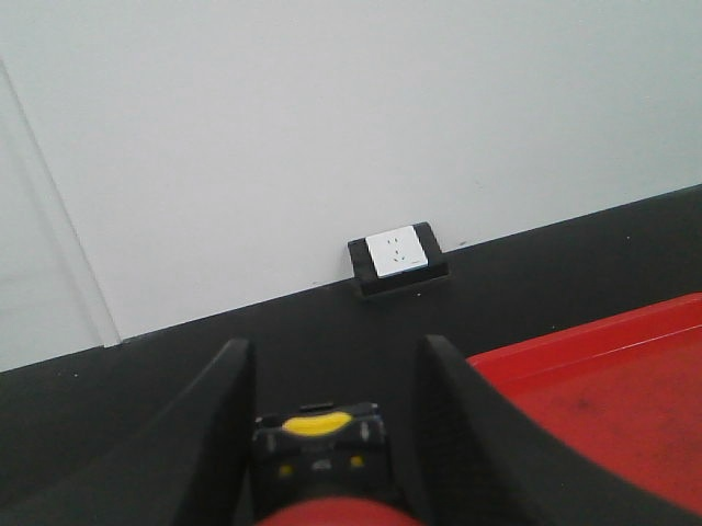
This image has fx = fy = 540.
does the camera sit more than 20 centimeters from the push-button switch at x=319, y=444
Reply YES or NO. NO.
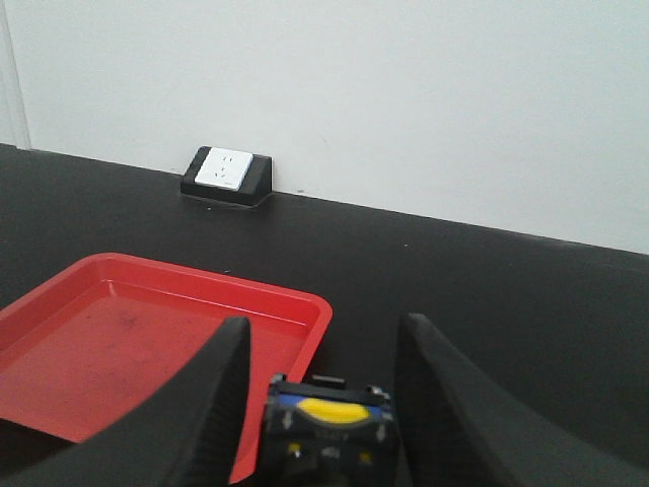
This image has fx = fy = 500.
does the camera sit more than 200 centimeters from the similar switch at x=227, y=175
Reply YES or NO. NO.
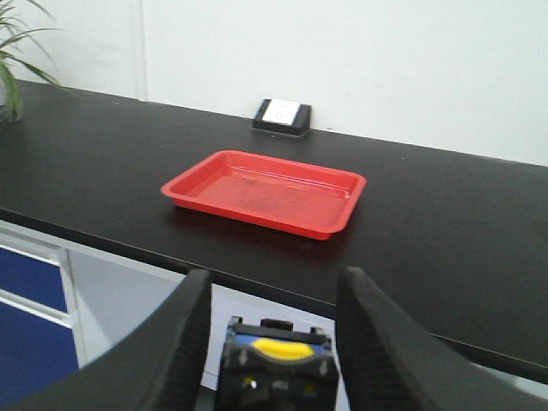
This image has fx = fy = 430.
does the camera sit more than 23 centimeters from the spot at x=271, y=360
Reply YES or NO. NO.
